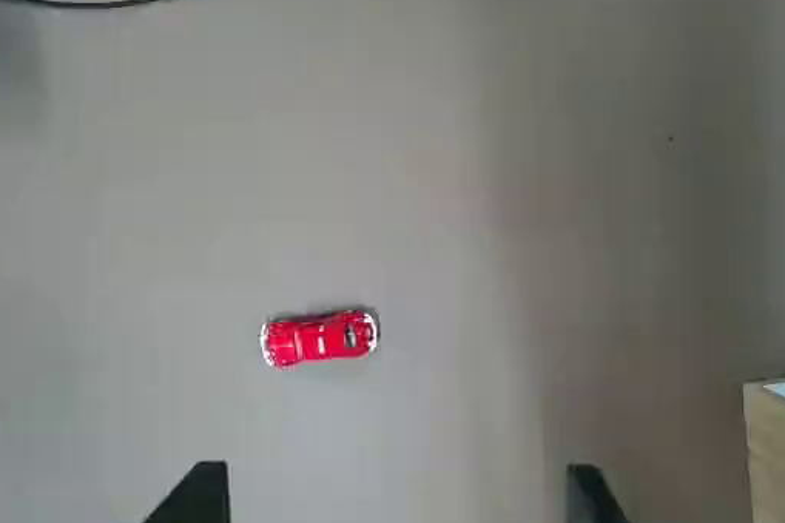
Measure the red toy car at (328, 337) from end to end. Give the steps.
Real size ≈ 11.9 cm
Endpoints: (261, 347), (377, 330)
Size in pixels = √((377 − 261)² + (347 − 330)²) = 117 px
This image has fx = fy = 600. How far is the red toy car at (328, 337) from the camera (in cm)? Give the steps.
Depth = focal length × real size / size in pixels = 600 × 11.9 / 117 = 61.0 cm
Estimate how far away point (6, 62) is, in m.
0.596
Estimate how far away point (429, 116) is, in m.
0.600
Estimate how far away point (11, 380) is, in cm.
62.6
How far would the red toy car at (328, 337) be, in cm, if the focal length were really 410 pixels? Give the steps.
Depth = focal length × real size / size in pixels = 410 × 11.9 / 117 = 41.7 cm
